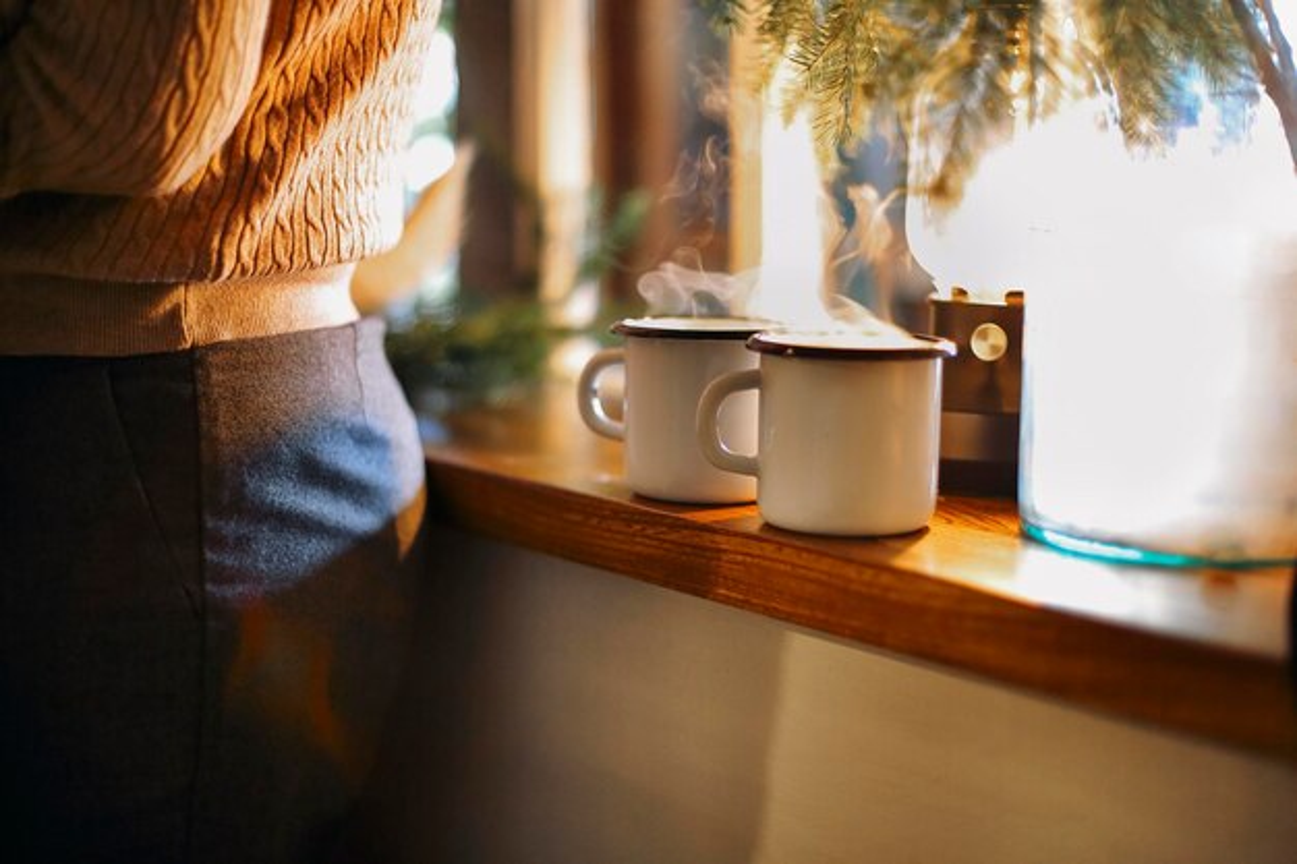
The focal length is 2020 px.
Q: Edge to edge, how wide is the enamel mug handle near (x=713, y=419) in centimeters?
A: about 2.9 centimeters
Q: Is the white enamel mug near (x=838, y=432)'s width under 4.5 centimeters?
A: nope
Q: How long is the mug rim near (x=852, y=351) physically in centimeters?
A: about 8.7 centimeters
Q: distance camera the enamel mug handle near (x=713, y=419)
I need it in centimeters.
A: about 87.6 centimeters
